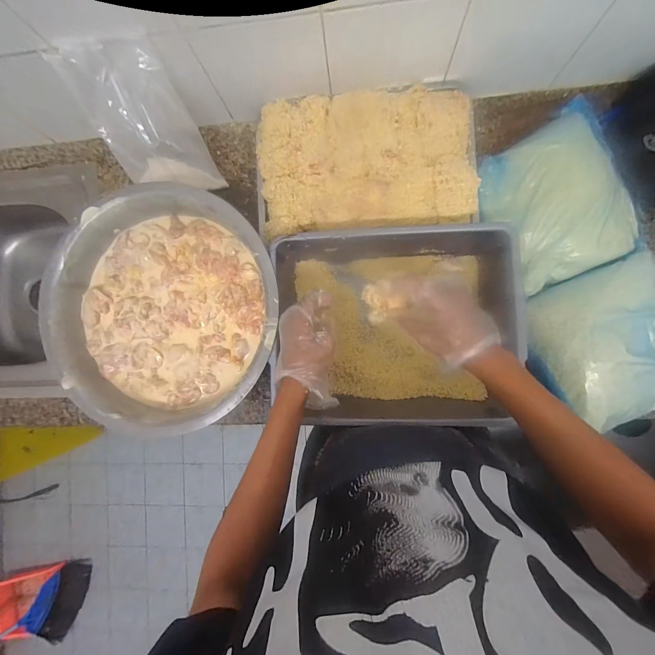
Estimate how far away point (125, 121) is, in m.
0.528
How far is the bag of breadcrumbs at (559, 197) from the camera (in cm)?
54.4
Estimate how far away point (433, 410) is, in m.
0.490
